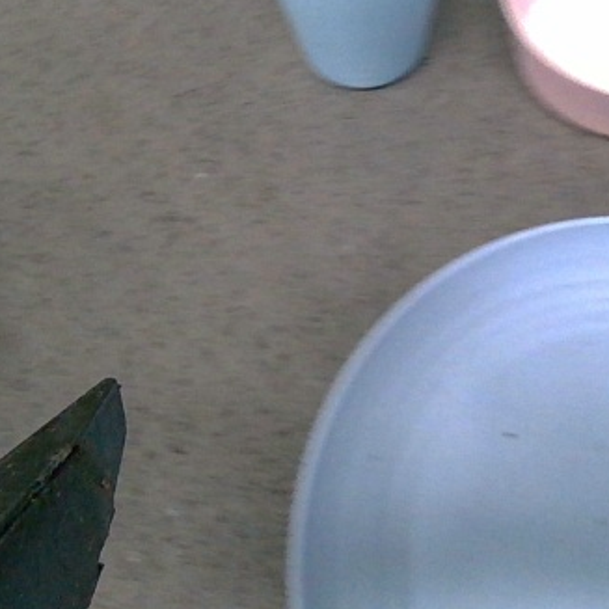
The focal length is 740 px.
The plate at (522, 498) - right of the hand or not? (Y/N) Y
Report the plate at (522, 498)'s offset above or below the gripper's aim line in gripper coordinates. 13.1 cm down
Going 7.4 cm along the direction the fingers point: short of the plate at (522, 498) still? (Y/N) Y
